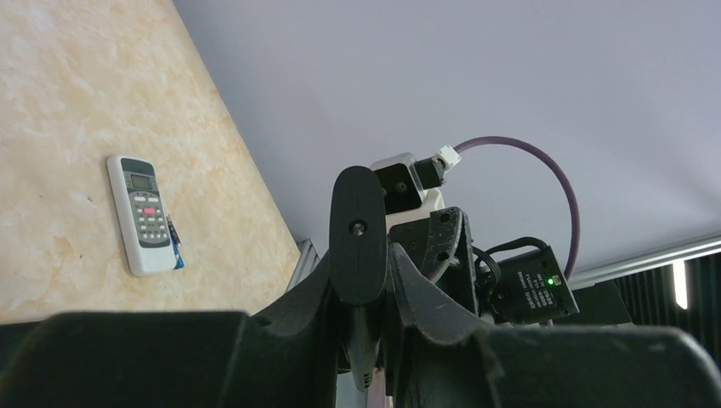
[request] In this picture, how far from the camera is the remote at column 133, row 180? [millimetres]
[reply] The camera is separated from the remote at column 133, row 180 by 400 mm.
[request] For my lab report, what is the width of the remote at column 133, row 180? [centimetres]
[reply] The remote at column 133, row 180 measures 5.0 cm across.
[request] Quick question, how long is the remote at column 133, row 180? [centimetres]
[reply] The estimated length of the remote at column 133, row 180 is 13.1 cm.
